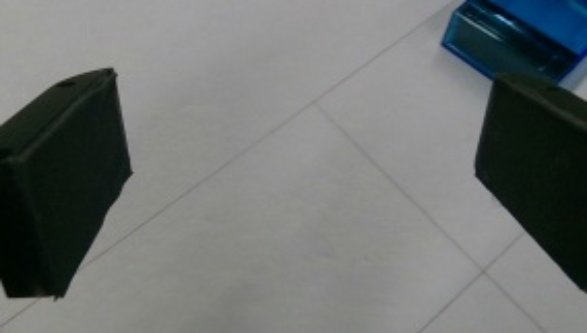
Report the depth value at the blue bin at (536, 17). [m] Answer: 0.195 m
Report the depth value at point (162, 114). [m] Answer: 0.198 m
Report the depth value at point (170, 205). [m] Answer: 0.179 m
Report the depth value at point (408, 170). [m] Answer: 0.182 m
